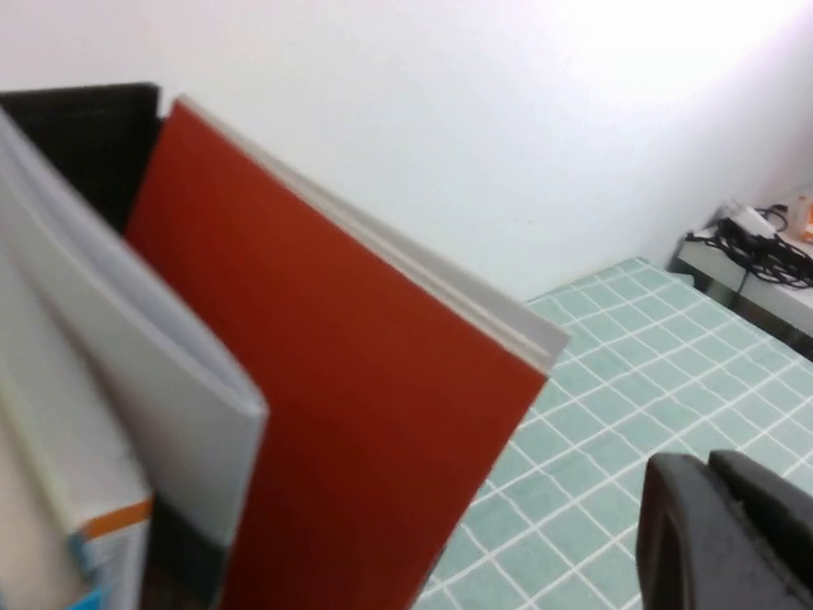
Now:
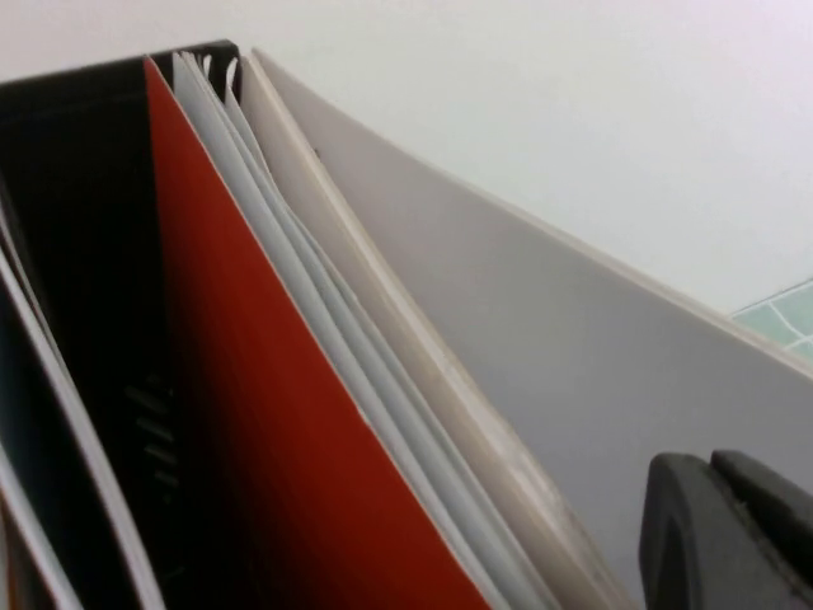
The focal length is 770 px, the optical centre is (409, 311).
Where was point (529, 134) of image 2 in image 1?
[338, 156]
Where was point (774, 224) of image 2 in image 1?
[501, 243]
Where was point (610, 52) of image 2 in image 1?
[397, 104]
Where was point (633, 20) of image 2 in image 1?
[413, 83]
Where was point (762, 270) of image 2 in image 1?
[493, 278]
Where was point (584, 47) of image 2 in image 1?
[380, 98]
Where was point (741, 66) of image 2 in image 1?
[482, 124]
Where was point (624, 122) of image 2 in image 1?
[403, 155]
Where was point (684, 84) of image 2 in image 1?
[444, 132]
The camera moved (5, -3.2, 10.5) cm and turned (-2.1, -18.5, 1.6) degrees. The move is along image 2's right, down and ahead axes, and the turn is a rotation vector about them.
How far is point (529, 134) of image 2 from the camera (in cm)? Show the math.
Same point in image 1: (338, 156)
Lens distortion: small
With the camera's turn undone = (338, 156) rotated by (2.1, 18.5, -1.6) degrees = (586, 121)
Shift in x = 586 - 529 = 57 px
Pixels from centre = 586 - 409 = 177 px
Depth = (focal length · move right - pixels from centre · move ahead) / shift = (770 · 5 - 177 · 10.5) / 57 = (3850 - 1858.5) / 57 = 1991.5 / 57 = 34.9 cm
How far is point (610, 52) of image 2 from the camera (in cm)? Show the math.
Same point in image 1: (397, 104)
Lens distortion: small
With the camera's turn undone = (397, 104) rotated by (2.1, 18.5, -1.6) degrees = (648, 59)
Shift in x = 648 - 610 = 38 px
Pixels from centre = 648 - 409 = 239 px
Depth = (focal length · move right - pixels from centre · move ahead) / shift = (770 · 5 - 239 · 10.5) / 38 = (3850 - 2509.5) / 38 = 1340.5 / 38 = 35.3 cm
